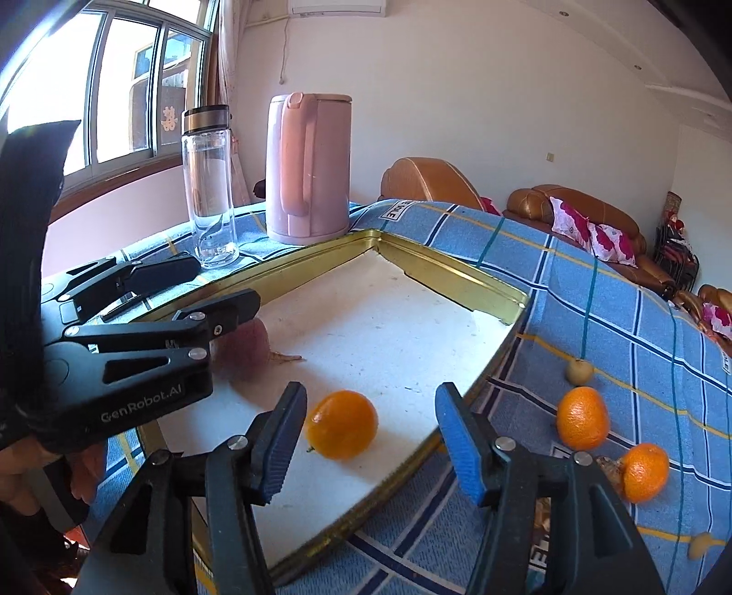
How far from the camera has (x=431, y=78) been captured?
1.683 metres

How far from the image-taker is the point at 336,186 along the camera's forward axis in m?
0.381

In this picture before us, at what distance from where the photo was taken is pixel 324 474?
13.4cm

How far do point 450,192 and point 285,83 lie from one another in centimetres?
182.3

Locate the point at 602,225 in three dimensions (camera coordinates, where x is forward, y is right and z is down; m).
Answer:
(1.922, 2.268, -0.866)

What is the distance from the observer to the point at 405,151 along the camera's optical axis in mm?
2104

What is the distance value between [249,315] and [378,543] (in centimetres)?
14.4

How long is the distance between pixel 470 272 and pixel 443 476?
18.7 cm

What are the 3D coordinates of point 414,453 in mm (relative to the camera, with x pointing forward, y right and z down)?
(106, 19, 58)

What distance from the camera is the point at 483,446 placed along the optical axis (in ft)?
0.245

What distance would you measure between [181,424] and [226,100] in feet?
7.665

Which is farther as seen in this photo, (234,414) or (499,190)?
(499,190)

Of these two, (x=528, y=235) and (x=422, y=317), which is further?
(x=528, y=235)

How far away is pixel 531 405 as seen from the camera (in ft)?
0.607

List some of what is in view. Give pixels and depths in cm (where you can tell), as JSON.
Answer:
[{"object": "blue checked bench", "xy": [618, 321]}, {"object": "orange", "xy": [342, 430], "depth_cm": 13.1}]

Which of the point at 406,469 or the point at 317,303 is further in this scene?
the point at 317,303

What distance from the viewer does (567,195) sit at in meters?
2.015

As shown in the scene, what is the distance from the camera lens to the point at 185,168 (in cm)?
26.2
